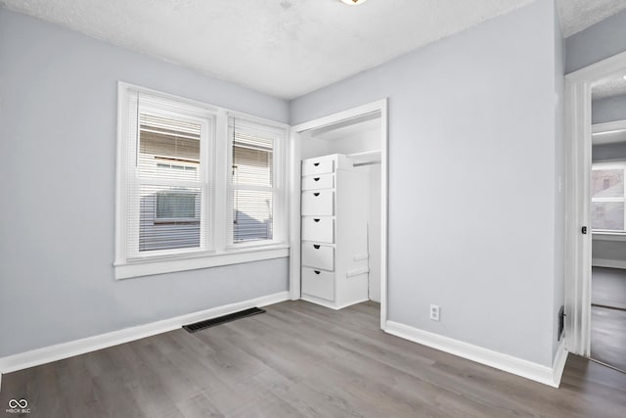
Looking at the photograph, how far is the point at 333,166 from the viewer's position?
3490 mm

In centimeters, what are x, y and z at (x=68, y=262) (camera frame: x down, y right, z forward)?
(41, -186, 230)

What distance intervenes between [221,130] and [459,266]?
260 centimetres

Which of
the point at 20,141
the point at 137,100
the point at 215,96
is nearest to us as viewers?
the point at 20,141

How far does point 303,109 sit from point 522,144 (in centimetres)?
240

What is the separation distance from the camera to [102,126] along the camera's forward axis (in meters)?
2.46

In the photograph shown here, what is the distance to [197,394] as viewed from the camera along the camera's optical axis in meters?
1.82

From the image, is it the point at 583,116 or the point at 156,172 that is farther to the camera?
the point at 156,172

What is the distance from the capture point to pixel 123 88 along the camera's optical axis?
2559mm

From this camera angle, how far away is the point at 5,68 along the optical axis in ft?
6.82

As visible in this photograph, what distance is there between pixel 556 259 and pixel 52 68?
12.6 ft

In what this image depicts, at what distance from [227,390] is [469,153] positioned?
2.36 metres

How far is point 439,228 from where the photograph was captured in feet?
8.10

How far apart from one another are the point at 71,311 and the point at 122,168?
1.18 m

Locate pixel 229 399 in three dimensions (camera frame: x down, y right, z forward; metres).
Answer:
(1.12, -0.49, 1.76)

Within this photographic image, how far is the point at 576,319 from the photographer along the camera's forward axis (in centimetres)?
235

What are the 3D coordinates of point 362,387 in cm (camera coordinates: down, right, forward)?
(112, 31, 189)

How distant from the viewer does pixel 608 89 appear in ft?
11.0

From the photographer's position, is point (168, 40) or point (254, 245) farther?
point (254, 245)

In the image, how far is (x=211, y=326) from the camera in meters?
2.88

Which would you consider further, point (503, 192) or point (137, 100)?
point (137, 100)

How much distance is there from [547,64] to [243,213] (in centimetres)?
297

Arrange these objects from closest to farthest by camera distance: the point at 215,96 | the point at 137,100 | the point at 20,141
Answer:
the point at 20,141 → the point at 137,100 → the point at 215,96
